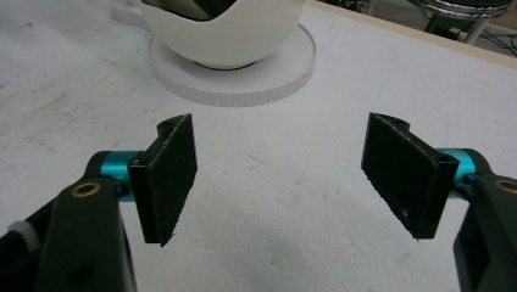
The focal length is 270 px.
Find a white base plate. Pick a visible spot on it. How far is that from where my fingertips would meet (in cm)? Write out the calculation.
Where the fingertips would meet: at (279, 161), depth ≈ 11.2 cm
White base plate: at (254, 85), depth ≈ 22.3 cm
Forward = object depth − fingertip depth = 22.3 − 11.2 = 11.1 cm
Right of the fingertips ≈ -1.2 cm
Down from the fingertips ≈ -5.7 cm
Straight-line distance = √(forward² + right² + down²) = √(11.1² + (-1.2)² + (-5.7)²) = 12.5 cm
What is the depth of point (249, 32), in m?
0.182
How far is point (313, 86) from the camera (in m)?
0.247
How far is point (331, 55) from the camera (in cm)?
28.3
